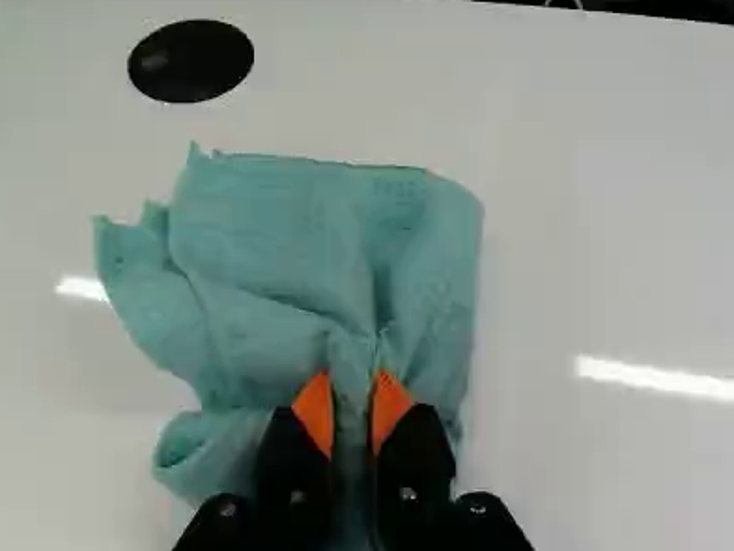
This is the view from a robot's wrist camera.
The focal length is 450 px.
(1) Kindly provide the distance between the spot at <535, 333> and the black disc at <189, 60>. Measure in metres. A rough figure will do.
Solution: 0.30 m
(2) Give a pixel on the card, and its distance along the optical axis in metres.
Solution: I can't spot any card.
